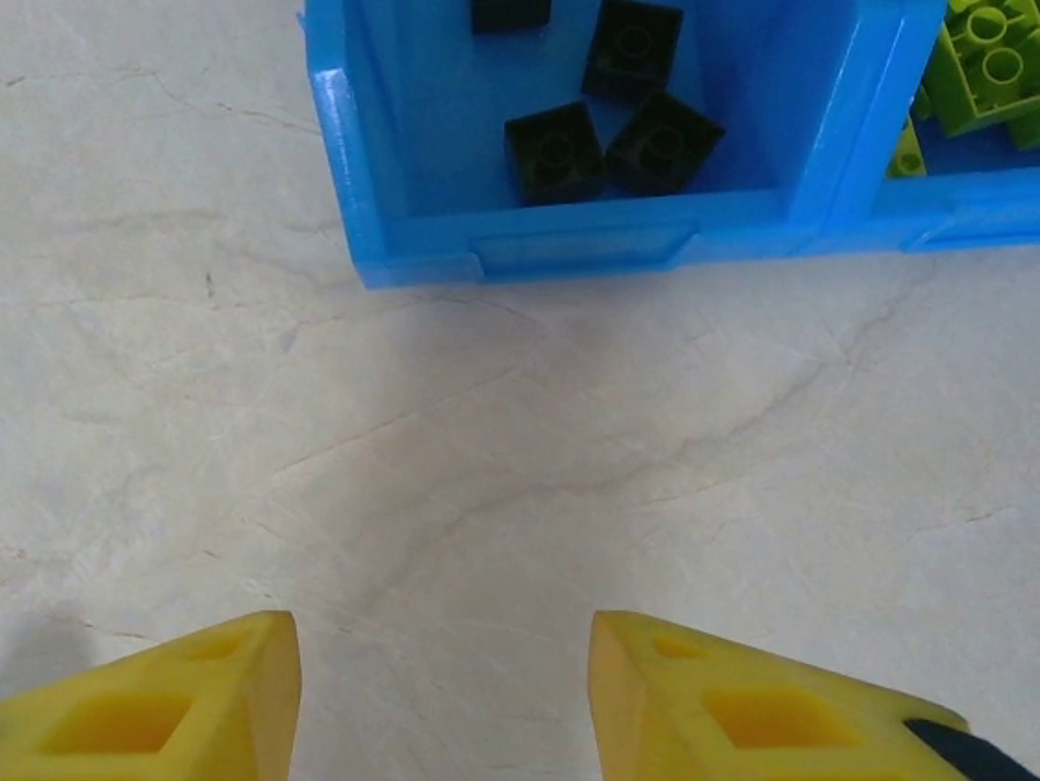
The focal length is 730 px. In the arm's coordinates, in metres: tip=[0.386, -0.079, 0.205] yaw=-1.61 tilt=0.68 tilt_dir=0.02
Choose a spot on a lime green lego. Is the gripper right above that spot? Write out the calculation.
Lime green lego: at (985, 67)
Going straight down, the gripper lands at: (462, 581)
Offset right in the image ≈ 0.186 m
Offset up in the image ≈ 0.175 m
Image right, in the arm's axes = (cos(yaw), sin(yaw)) = (cos(-1.61), sin(-1.61)) = (-0.039, -0.999)
Image up, in the arm's axes = (-sin(yaw), cos(yaw)) = (0.999, -0.039)
Move = offset right × image right + offset up × image up = 0.186 × (-0.039, -0.999) + 0.175 × (0.999, -0.039) = (0.168, -0.193) m
Target = tip + move = (0.386, -0.079) + (0.168, -0.193) = (0.554, -0.272) m
Distance to move = √(0.168² + (-0.193)²) = 0.256 m
Lined up (within 0.02 m)? 0.256 ≥ 0.02, so no
